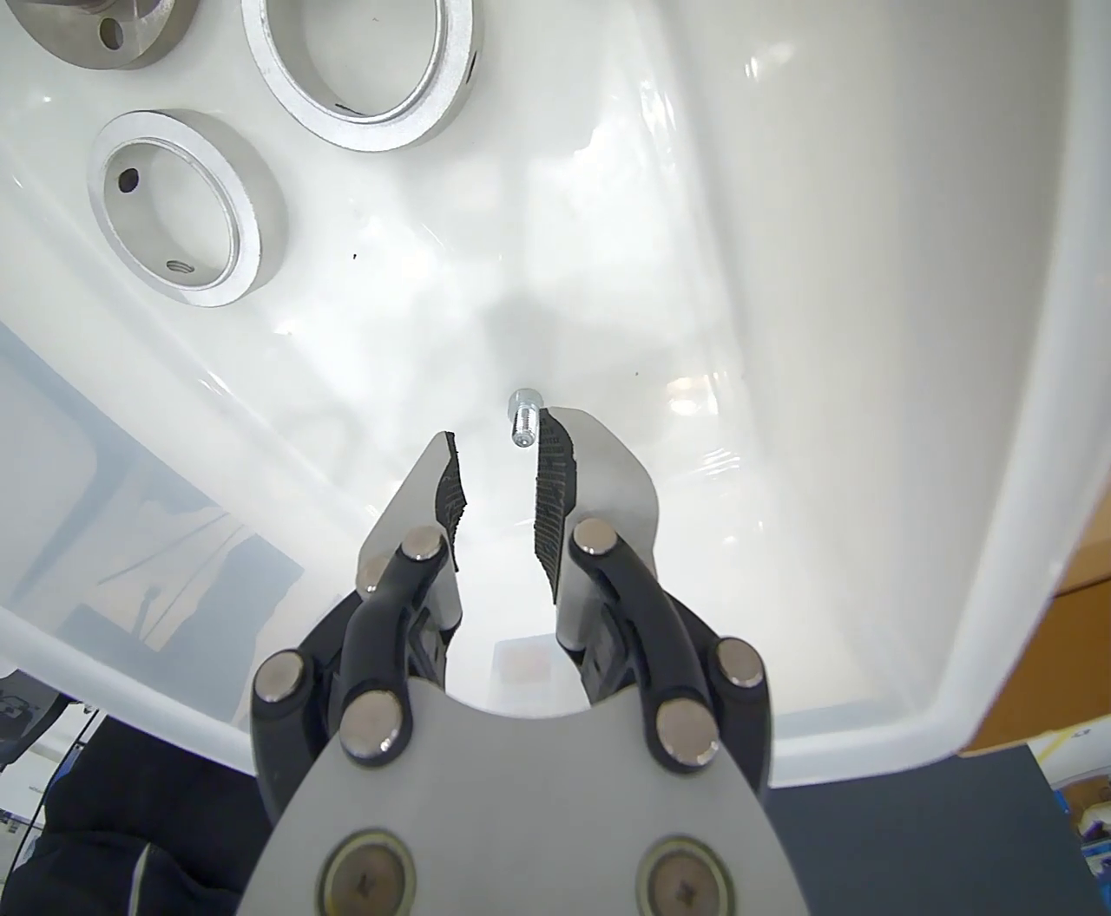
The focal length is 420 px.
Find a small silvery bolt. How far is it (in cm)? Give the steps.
Location: (522, 419)
Edges: (519, 446), (528, 388)
Size in the image = √((528 − 519)² + (446 − 388)²) = 59 px
Actual size ≈ 2.1 cm
Depth = focal length × actual size / size in the image = 420 × 2.1 / 59 = 14.9 cm
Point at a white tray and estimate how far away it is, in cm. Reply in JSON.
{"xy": [867, 346], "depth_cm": 12.9}
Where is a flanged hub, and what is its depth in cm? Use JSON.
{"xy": [132, 35], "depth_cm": 8.3}
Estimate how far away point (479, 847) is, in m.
0.047
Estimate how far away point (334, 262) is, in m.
0.123
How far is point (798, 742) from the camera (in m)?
0.099
